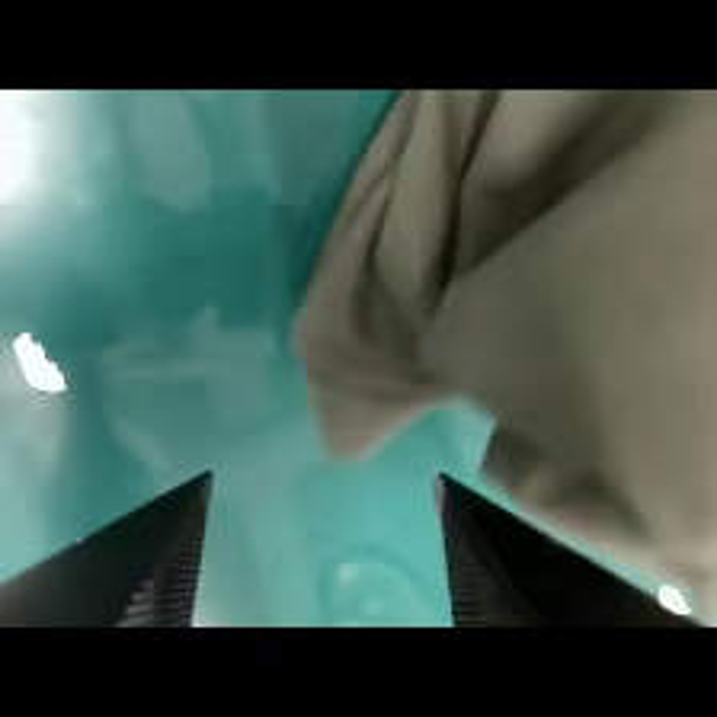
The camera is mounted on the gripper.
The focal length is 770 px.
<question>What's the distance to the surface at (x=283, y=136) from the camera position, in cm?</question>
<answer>It's about 17.0 cm away.</answer>
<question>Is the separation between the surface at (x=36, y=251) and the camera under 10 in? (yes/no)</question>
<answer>Yes</answer>
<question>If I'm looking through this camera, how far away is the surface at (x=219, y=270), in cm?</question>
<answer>17.8 cm, roughly.</answer>
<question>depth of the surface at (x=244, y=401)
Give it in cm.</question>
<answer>Close to 19.2 cm.</answer>
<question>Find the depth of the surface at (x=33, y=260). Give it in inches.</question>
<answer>The camera is 6.5 in from the surface at (x=33, y=260).</answer>
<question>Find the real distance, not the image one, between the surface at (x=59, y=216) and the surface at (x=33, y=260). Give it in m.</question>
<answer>Somewhere around 0.011 m.</answer>
